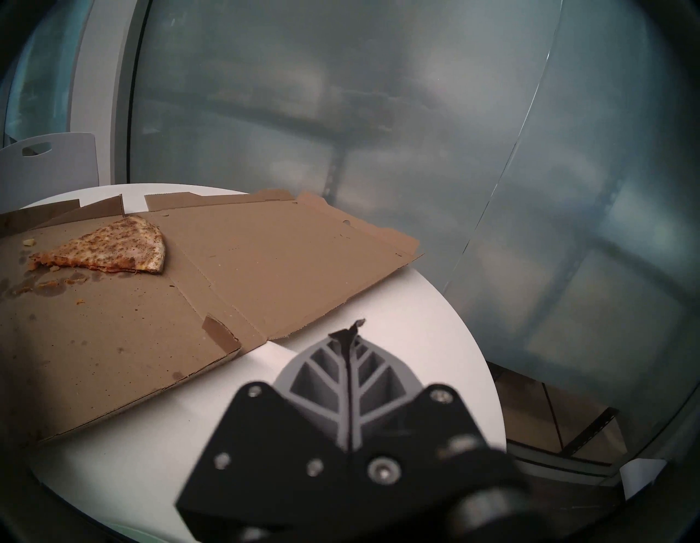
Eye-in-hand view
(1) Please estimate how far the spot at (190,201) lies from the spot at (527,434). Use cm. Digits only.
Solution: 162.3
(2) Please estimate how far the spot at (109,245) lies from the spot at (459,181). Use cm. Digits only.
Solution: 75.6
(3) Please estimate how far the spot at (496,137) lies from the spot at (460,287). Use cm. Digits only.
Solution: 42.2
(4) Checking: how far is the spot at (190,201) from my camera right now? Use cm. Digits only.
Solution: 56.8
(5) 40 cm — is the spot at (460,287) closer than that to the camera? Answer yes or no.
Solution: no
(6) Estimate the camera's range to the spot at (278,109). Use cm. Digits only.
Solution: 75.9
